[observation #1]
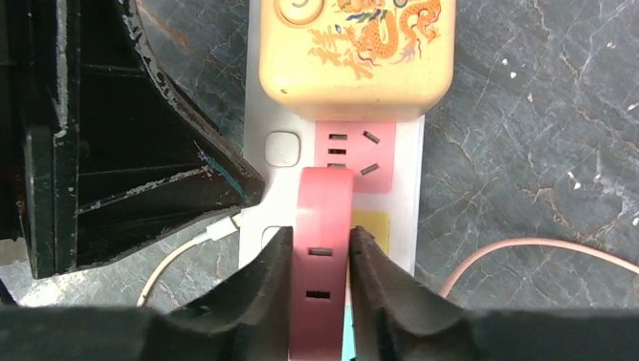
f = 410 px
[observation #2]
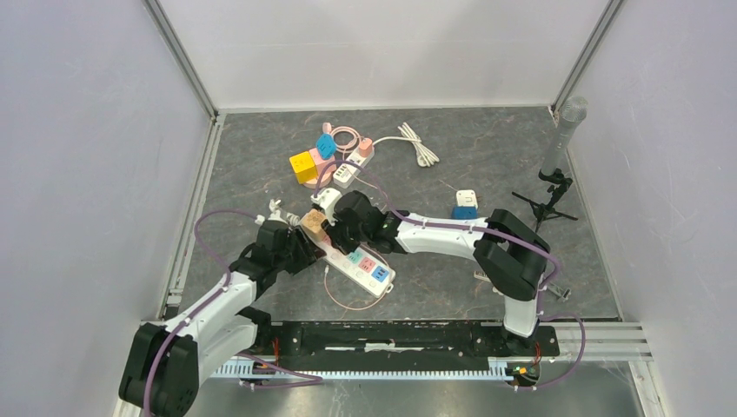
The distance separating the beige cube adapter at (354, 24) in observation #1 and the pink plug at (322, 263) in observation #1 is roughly 6.9 cm.
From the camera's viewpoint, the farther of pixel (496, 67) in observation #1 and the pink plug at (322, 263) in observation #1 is pixel (496, 67) in observation #1.
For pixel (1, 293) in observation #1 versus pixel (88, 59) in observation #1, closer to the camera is pixel (88, 59) in observation #1.
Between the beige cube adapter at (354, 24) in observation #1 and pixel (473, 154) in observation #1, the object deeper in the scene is pixel (473, 154) in observation #1.
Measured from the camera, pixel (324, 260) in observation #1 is 12.3 cm away.
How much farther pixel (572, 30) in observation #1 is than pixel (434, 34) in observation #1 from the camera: 7.8 cm.
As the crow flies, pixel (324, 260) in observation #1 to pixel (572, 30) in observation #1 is 16.5 cm.
